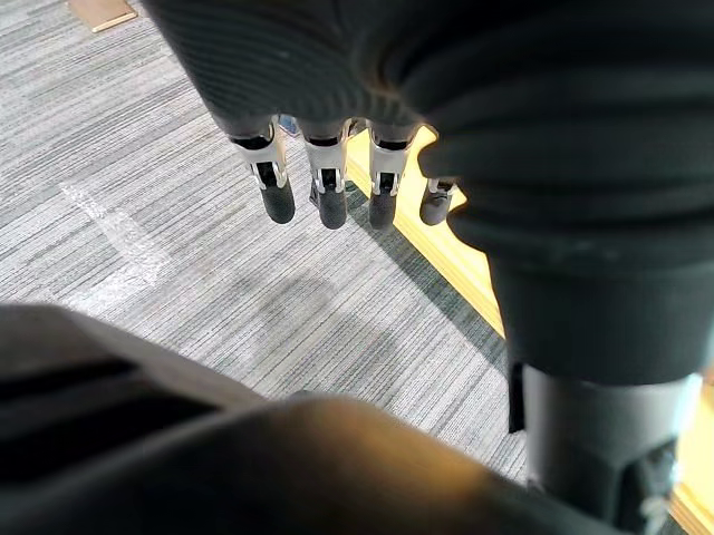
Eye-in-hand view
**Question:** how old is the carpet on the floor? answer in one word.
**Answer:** unknown

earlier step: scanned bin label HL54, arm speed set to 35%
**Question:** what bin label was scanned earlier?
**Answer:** the bin label scanned earlier was HL54.

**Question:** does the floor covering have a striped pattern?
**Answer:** yes, it has thin stripes running across it.

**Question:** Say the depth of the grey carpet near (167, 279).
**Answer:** 582 millimetres.

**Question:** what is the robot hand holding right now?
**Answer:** it doesn't look like it's holding anything.

